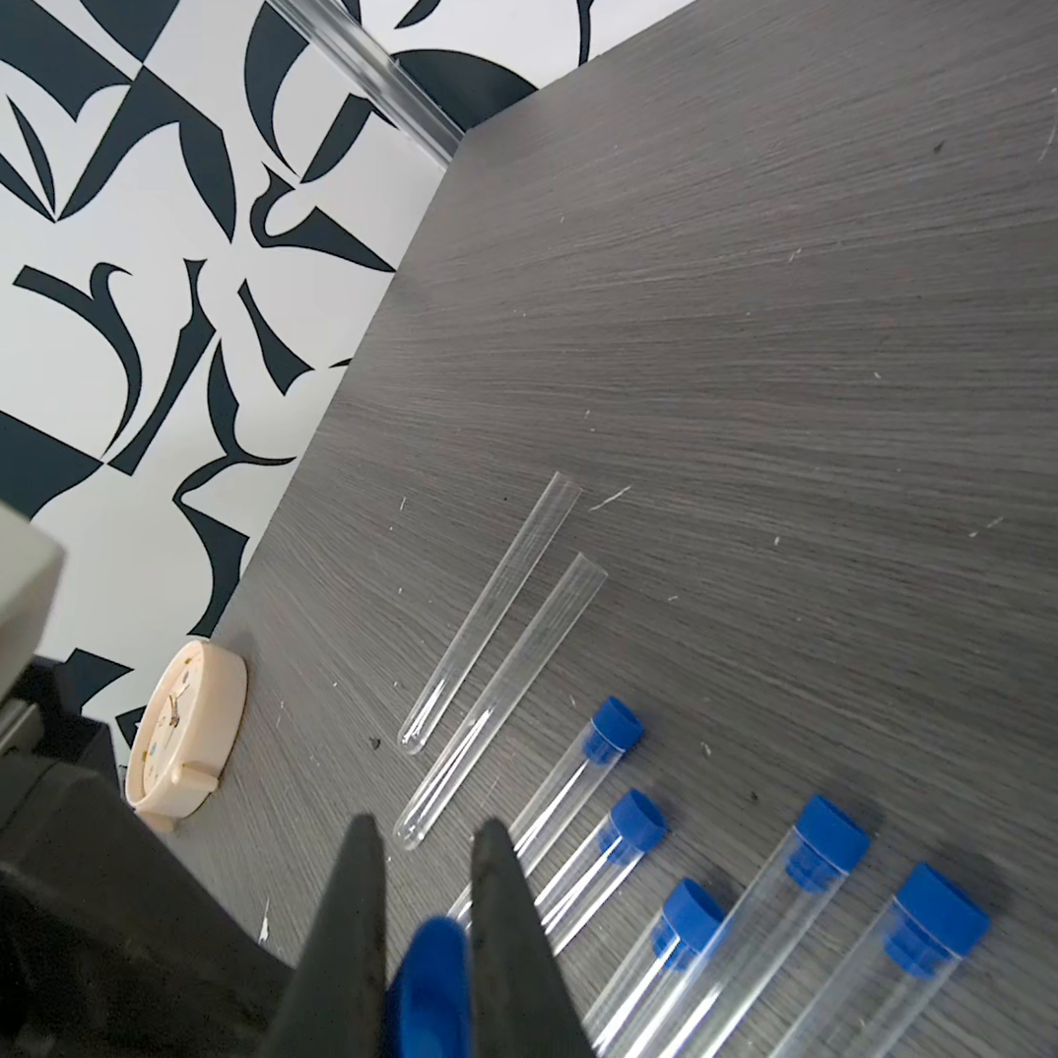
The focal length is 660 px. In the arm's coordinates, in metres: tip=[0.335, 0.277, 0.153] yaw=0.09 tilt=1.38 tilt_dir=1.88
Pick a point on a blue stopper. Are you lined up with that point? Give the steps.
Blue stopper: at (429, 994)
Where the gripper would land if lowered straight down: (457, 849)
Gap right in the image ≈ 0.018 m, ignoring height (the point only appears left of the landing spot because of the viewpoint)
Gap up in the image ≈ -0.021 m
Image right, in the arm's axes = (cos(yaw), sin(yaw)) = (cos(0.09), sin(0.09)) = (0.996, 0.090)
Image up, in the arm's axes = (-sin(yaw), cos(yaw)) = (-0.090, 0.996)
Move = gap right · image right + gap up · image up = 0.018 · (0.996, 0.090) + (-0.021) · (-0.090, 0.996) = (0.020, -0.019) m
Target = tip + move = (0.335, 0.277) + (0.020, -0.019) = (0.355, 0.258) m
Distance to move = √(0.020² + (-0.019)²) = 0.028 m
Lined up (within 0.02 m)? 0.028 ≥ 0.02, so no
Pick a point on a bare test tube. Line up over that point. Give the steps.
Bare test tube: at (561, 494)
Where the gripper would land if lowered straight down: (457, 849)
Gap right in the image ≈ -0.071 m, ignoring height (the point only appears right of the landing spot because of the viewpoint)
Gap up in the image ≈ 0.207 m
Image right, in the arm's axes = (cos(yaw), sin(yaw)) = (cos(0.09), sin(0.09)) = (0.996, 0.090)
Image up, in the arm's axes = (-sin(yaw), cos(yaw)) = (-0.090, 0.996)
Move = gap right · image right + gap up · image up = -0.071 · (0.996, 0.090) + 0.207 · (-0.090, 0.996) = (-0.089, 0.200) m
Target = tip + move = (0.335, 0.277) + (-0.089, 0.200) = (0.246, 0.477) m
Distance to move = √((-0.089)² + 0.200²) = 0.219 m
Lined up before the move (within 0.02 m)? 0.219 ≥ 0.02, so no
